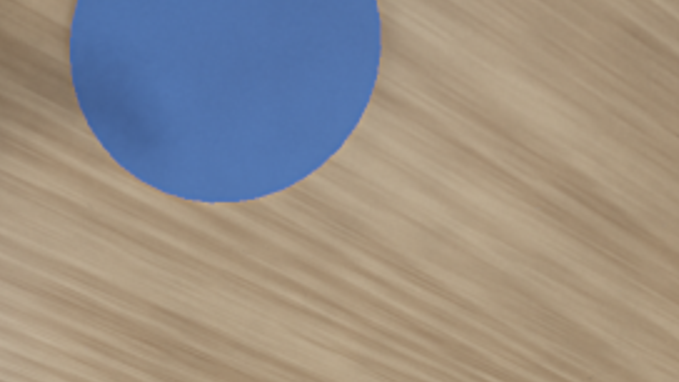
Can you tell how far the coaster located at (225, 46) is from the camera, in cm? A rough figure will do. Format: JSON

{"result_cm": 19}

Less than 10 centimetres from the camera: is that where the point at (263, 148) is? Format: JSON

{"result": false}

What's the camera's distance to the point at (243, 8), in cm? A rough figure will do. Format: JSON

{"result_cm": 18}

